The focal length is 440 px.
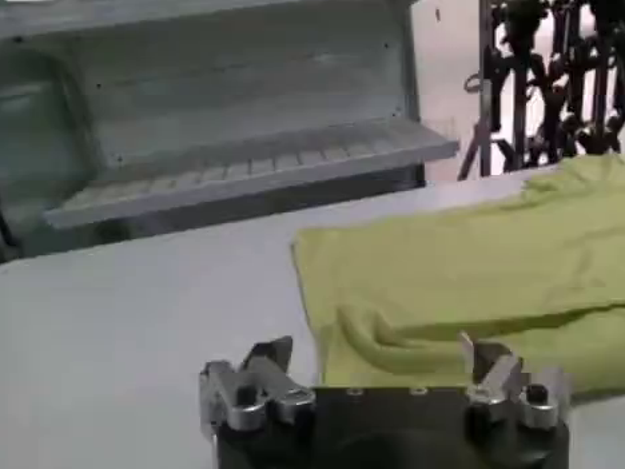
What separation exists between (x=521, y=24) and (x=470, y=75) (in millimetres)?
239

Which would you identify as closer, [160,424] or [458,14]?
[160,424]

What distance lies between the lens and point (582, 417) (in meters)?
0.205

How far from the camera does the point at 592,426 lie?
0.199 m

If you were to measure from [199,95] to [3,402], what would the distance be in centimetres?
105.7

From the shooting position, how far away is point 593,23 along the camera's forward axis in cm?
114.1

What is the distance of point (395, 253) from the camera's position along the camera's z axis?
15.81 inches

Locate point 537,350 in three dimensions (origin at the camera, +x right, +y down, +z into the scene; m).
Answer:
(0.136, 0.070, 0.253)

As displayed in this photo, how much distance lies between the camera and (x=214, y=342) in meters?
0.321

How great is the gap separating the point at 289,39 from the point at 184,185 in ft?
1.691

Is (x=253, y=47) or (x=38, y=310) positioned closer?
(x=38, y=310)

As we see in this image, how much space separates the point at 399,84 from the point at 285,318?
43.59 inches

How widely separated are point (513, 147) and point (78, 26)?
100.1 centimetres

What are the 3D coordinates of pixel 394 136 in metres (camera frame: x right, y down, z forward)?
(0.209, -0.245, 1.099)

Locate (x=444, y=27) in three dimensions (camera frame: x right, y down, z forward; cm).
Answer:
(38.9, -60.9, 126.9)

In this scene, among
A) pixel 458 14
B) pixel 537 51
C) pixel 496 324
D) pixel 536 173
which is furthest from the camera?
pixel 458 14

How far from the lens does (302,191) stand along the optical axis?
4.352 feet

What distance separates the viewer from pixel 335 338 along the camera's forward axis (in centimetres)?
30.0

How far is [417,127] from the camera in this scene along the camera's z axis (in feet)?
3.789

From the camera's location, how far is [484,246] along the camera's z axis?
0.385 metres

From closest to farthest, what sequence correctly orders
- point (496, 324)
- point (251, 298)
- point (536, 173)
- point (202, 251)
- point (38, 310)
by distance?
point (496, 324) → point (251, 298) → point (38, 310) → point (202, 251) → point (536, 173)

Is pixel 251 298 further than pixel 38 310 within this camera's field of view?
No

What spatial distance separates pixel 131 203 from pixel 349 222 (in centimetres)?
63.5
